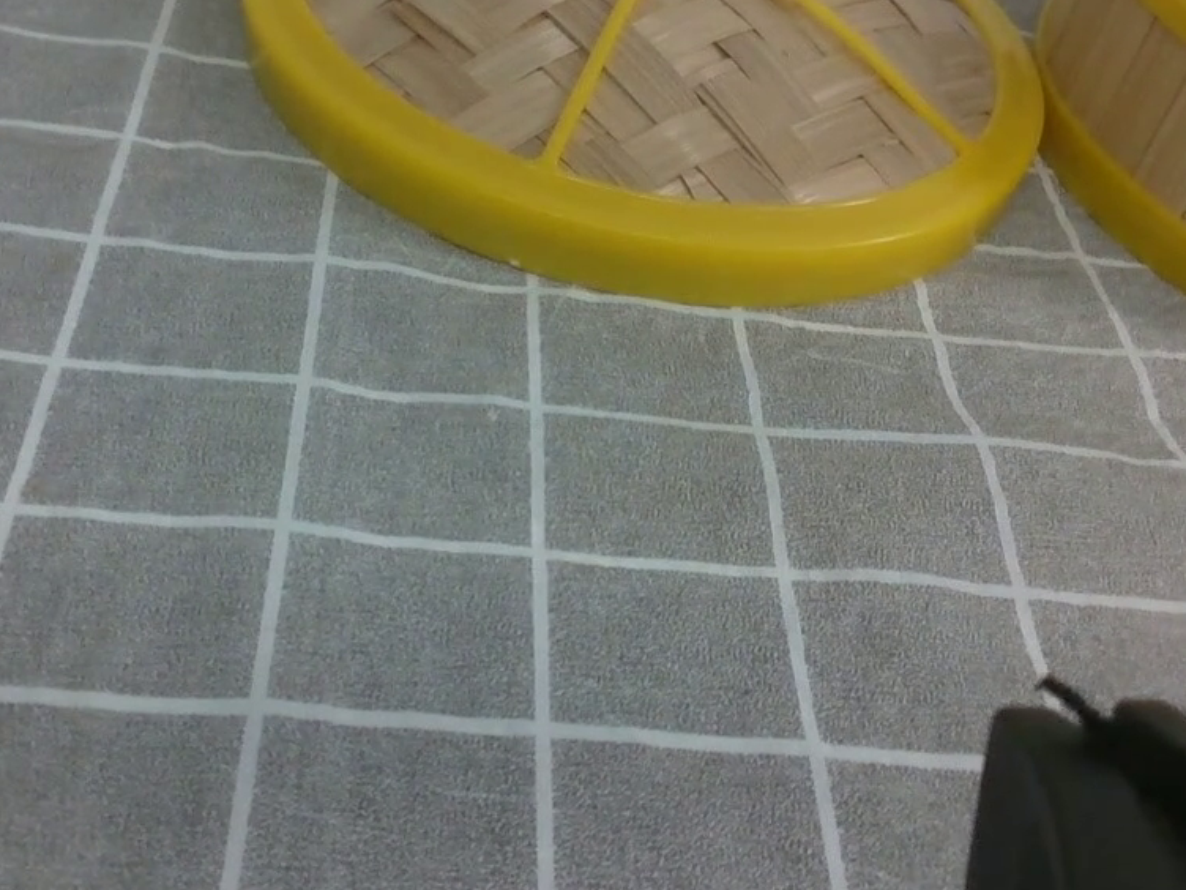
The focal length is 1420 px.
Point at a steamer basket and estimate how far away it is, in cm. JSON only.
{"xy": [656, 74], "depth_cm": 33.3}
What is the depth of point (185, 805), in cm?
21.6
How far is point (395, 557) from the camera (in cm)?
25.6
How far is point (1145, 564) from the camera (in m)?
0.286
